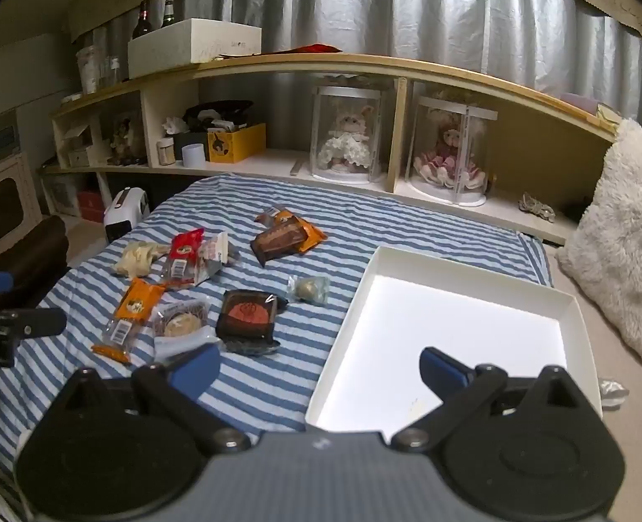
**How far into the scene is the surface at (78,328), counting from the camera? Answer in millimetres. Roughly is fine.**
317 millimeters

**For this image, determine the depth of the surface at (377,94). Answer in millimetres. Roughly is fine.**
578 millimeters

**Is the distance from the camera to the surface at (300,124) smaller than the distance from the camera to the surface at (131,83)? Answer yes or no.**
no

